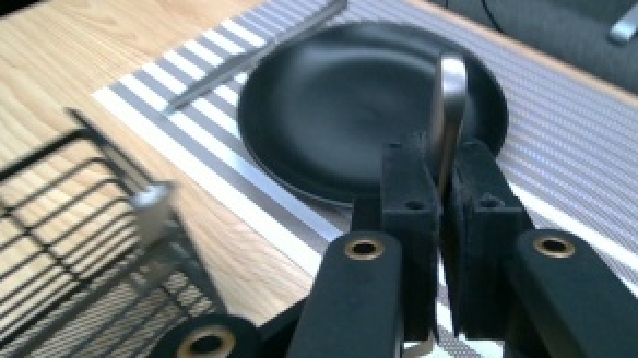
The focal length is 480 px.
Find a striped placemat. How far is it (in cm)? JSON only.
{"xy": [604, 166], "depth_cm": 37.5}
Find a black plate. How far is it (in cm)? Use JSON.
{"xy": [337, 92], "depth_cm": 40.5}
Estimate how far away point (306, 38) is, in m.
0.43
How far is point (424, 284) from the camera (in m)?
0.08
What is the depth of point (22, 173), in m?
0.35
